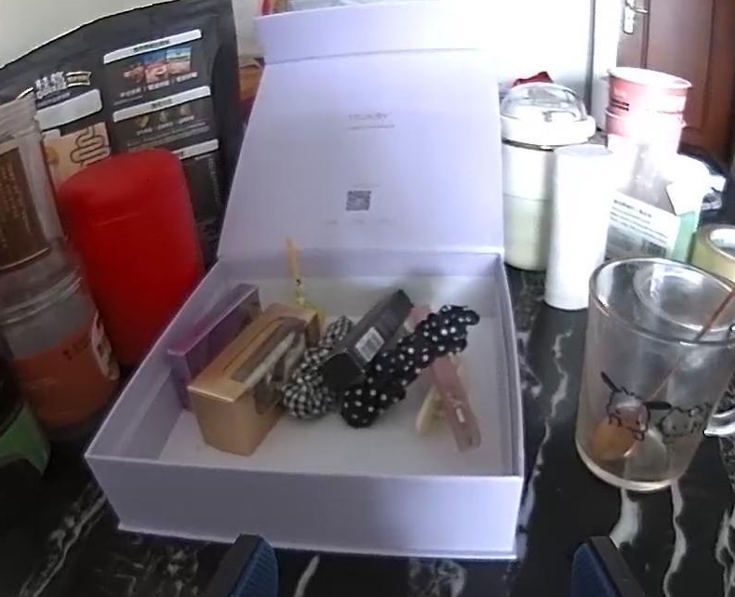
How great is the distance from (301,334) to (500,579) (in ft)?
0.66

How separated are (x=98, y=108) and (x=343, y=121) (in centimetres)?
21.4

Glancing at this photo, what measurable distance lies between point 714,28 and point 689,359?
388.3 cm

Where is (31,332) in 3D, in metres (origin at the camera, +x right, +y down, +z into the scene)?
(-0.215, 0.013, 0.321)

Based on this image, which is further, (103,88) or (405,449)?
(103,88)

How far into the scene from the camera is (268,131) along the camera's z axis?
1.619ft

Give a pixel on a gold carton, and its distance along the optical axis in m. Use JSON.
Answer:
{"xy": [243, 399], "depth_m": 0.317}

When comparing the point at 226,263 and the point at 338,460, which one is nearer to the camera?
the point at 338,460

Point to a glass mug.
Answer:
(661, 371)

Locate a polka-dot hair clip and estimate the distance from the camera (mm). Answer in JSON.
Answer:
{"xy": [409, 358], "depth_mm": 333}

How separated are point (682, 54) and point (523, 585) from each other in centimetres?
392.1

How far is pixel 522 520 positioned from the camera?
274mm

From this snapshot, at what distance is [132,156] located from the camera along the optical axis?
1.330 feet

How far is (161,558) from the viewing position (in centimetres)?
27.1

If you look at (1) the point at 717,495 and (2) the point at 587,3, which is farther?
(2) the point at 587,3

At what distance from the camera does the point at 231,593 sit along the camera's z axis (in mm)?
86

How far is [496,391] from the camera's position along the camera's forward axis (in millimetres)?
360

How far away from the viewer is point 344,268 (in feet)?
1.43

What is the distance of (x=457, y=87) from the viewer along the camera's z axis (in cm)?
48.1

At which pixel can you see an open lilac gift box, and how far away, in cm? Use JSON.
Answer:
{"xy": [326, 502], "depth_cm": 25.0}

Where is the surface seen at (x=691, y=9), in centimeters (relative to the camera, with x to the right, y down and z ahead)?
(199.4, -198.1, 295.3)
